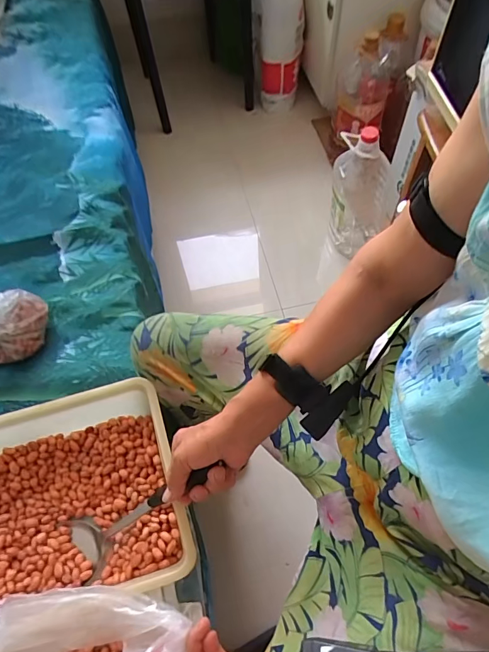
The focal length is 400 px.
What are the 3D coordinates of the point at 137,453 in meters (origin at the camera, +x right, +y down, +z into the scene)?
(-0.150, 0.185, 0.562)

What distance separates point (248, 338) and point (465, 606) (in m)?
0.380

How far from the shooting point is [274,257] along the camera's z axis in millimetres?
1844

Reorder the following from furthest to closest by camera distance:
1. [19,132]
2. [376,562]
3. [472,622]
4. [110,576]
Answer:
[19,132]
[110,576]
[376,562]
[472,622]

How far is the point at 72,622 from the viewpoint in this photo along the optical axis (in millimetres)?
408

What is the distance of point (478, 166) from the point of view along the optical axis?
262mm

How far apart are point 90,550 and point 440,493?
0.456 metres

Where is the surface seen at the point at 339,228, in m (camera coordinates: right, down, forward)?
(0.296, -0.279, 1.293)

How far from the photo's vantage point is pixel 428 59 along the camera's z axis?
1.174m

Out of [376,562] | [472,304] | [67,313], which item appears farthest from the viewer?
[67,313]

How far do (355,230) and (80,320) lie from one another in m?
0.873

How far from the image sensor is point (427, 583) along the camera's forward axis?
348 mm

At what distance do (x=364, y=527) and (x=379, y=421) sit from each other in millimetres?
130

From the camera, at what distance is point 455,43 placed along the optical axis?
0.849 m

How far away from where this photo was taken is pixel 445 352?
29.4 cm

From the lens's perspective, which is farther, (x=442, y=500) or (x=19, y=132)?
(x=19, y=132)

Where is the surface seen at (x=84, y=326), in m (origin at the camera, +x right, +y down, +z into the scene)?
(-0.268, 0.013, 0.723)

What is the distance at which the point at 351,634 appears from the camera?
1.154ft

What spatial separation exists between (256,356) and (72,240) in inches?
18.91

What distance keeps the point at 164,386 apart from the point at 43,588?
29.8 centimetres

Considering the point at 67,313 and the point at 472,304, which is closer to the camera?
the point at 472,304

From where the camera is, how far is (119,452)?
56.3 cm
